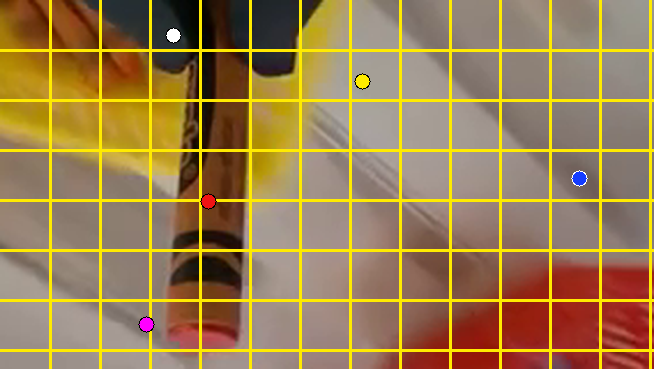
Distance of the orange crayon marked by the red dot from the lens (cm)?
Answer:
9.0 cm
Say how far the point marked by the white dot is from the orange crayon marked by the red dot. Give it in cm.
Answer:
2.1 cm
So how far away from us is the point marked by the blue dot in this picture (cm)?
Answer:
28.6 cm
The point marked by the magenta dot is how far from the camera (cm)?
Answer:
22.8 cm
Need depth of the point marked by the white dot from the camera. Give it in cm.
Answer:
8.9 cm
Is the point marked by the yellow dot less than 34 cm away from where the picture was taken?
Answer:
yep
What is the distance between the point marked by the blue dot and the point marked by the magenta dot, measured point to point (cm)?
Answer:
16.7 cm
